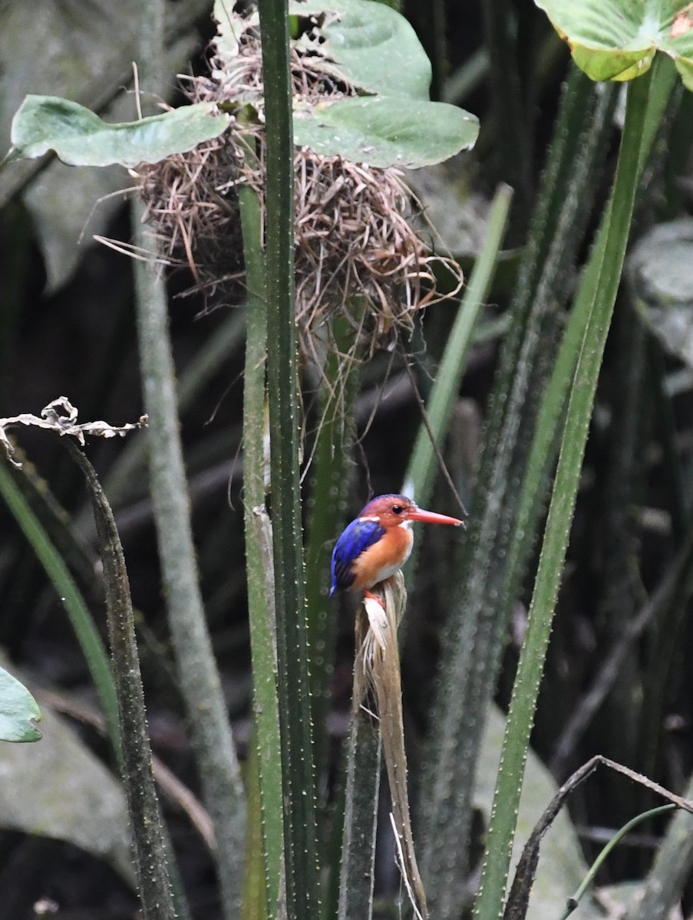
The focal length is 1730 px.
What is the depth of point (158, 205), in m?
1.26
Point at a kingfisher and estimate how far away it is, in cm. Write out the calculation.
Position in the image: (377, 543)
Edge pixels: (330, 588), (417, 507)
Apparent span = √((417 − 330)² + (588 − 507)²) = 119 px
Actual span ≈ 7.8 cm
Distance = focal length × actual span / apparent span = 1730 × 7.8 / 119 = 113.4 cm
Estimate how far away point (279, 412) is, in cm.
93.2
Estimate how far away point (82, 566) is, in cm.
149.5
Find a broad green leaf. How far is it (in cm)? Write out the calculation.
Position in the image: (108, 138)
Edge pixels: (12, 133), (228, 125)
Apparent span = √((228 − 12)² + (133 − 125)²) = 216 px
Actual span ≈ 13.5 cm
Distance = focal length × actual span / apparent span = 1730 × 13.5 / 216 = 108.1 cm
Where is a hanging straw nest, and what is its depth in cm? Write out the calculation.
Position in the image: (329, 211)
Edge pixels: (188, 95), (412, 321)
Apparent span = √((412 − 188)² + (321 − 95)²) = 318 px
Actual span ≈ 22.5 cm
Distance = focal length × actual span / apparent span = 1730 × 22.5 / 318 = 122.4 cm
